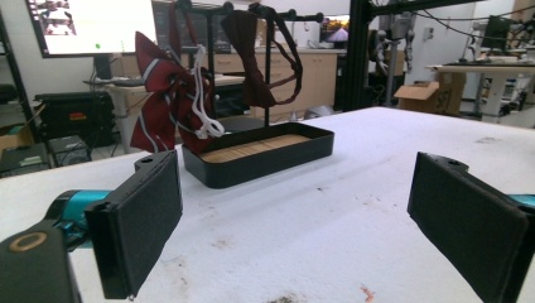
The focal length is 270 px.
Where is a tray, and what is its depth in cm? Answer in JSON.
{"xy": [274, 152], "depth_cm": 32.4}
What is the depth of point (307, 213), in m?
0.247
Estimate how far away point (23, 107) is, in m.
2.169
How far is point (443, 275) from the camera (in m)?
0.176
